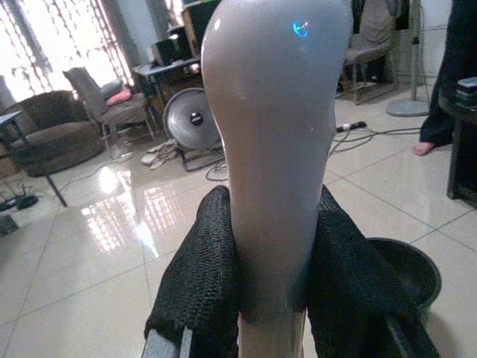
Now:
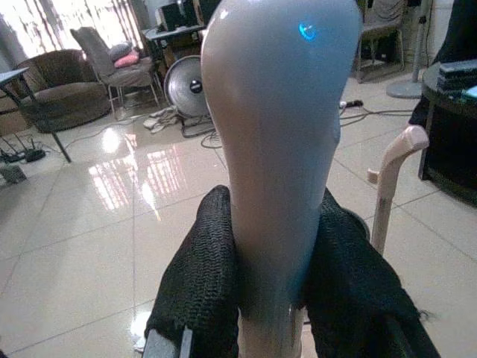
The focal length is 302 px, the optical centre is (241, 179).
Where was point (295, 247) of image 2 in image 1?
on the gripper
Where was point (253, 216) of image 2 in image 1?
on the gripper
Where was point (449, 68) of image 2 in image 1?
[470, 84]
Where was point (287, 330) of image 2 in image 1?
on the gripper
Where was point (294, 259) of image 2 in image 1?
on the gripper
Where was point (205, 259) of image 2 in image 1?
on the gripper
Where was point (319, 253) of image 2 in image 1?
on the gripper
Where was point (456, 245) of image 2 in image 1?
out of view
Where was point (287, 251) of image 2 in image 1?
on the gripper
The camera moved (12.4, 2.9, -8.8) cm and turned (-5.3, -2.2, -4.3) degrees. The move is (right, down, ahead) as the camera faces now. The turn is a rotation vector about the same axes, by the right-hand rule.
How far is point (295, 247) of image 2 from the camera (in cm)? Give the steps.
Match in image 1: it moves with the camera, so can't triangulate
Depth: about 6.4 cm
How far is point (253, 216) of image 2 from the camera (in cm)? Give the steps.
Match in image 1: it moves with the camera, so can't triangulate
Depth: about 6.1 cm
